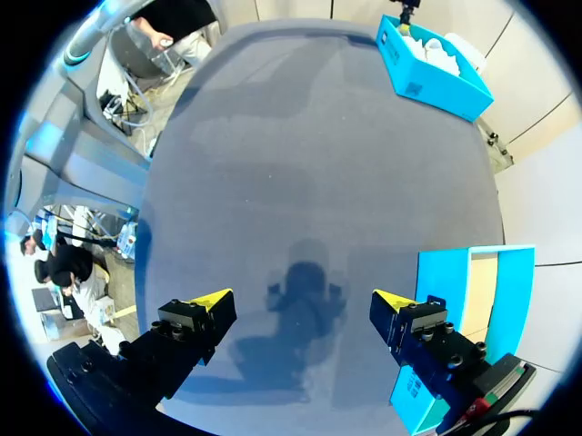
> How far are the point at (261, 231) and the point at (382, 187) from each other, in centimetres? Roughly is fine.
24 cm
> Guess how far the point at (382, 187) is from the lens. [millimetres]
345 mm
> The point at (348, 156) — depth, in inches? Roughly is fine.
14 in
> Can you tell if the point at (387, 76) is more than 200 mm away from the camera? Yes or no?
yes
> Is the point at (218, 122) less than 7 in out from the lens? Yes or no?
no
